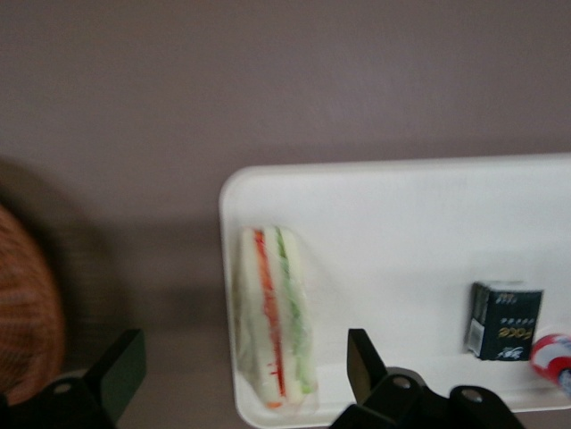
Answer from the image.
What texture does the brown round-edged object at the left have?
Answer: It has a woven, wicker-like texture.
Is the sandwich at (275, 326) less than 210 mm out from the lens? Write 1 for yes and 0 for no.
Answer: 0
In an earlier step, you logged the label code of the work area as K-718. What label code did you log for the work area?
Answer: K-718
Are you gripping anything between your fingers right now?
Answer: No, nothing is held.
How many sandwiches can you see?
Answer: You can see one sandwich.
